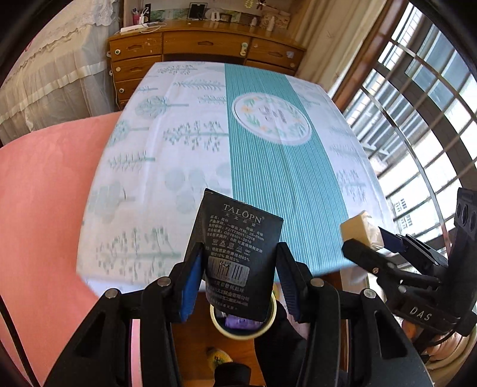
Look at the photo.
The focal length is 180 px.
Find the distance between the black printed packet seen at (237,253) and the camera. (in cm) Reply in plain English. The picture puts the black printed packet seen at (237,253) at a depth of 10.5 cm.
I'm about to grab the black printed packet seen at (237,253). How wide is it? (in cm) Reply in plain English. The true width of the black printed packet seen at (237,253) is 4.4 cm.
